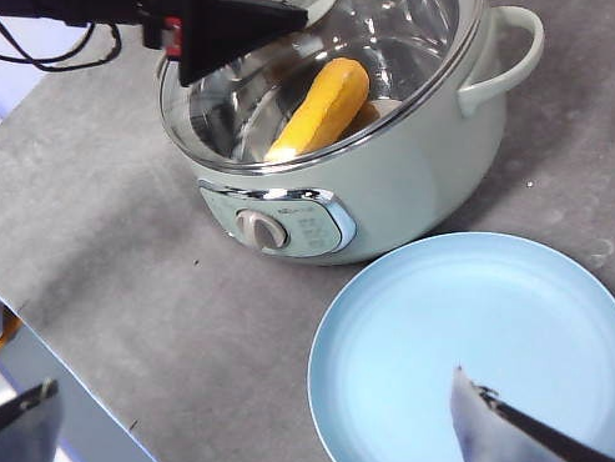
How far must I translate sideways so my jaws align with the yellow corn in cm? Looks like 4.7 cm right.
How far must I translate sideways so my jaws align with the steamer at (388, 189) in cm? Looks like 8.3 cm right.
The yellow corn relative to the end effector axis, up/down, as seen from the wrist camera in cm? 4.3 cm up relative to the gripper axis.
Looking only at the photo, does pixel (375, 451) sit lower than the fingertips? Yes.
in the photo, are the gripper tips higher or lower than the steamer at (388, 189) In the photo, the gripper tips appear lower than the steamer at (388, 189).
